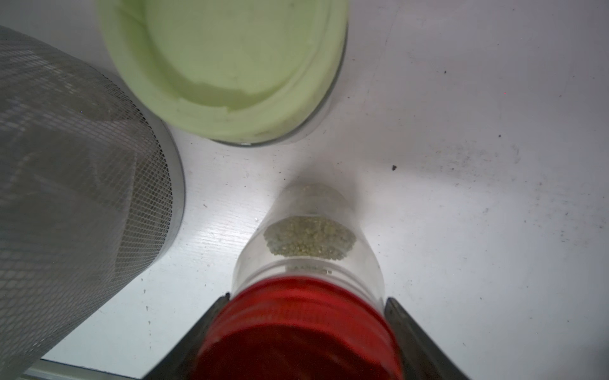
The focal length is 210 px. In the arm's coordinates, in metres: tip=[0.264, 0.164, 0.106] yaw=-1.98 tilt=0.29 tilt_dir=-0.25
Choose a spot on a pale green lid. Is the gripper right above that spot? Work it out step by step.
Pale green lid: at (231, 66)
Going straight down, the gripper lands at: (313, 227)
Error right in the picture ≈ -0.027 m
Error up in the picture ≈ 0.093 m
Picture right, in the arm's axes = (cos(yaw), sin(yaw)) = (cos(-1.98), sin(-1.98)) = (-0.398, -0.917)
Picture up, in the arm's axes = (-sin(yaw), cos(yaw)) = (0.917, -0.398)
Move = error right × picture right + error up × picture up = -0.027 × (-0.398, -0.917) + 0.093 × (0.917, -0.398) = (0.096, -0.012) m
Target = tip + move = (0.264, 0.164) + (0.096, -0.012) = (0.360, 0.152) m
Distance to move = √(0.096² + (-0.012)²) = 0.097 m
Lined up (within 0.02 m)? 0.097 ≥ 0.02, so no
